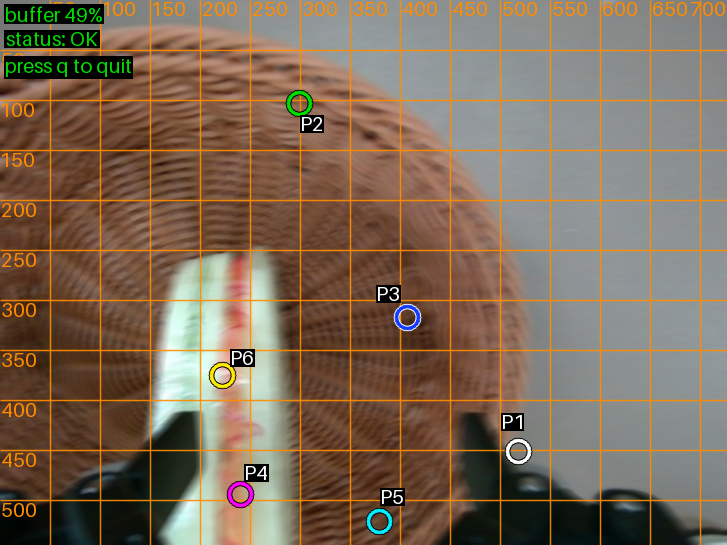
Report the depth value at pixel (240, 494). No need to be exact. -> 7 in
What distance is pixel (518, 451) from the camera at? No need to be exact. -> 11 in
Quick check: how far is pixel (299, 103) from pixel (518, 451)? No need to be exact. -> 9 in
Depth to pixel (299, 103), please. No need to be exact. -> 7 in
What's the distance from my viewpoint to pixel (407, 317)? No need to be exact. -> 9 in
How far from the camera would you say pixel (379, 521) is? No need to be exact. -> 10 in
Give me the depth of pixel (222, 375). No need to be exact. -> 7 in
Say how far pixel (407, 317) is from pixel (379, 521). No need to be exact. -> 5 in
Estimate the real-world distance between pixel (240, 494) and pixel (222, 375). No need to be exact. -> 2 in
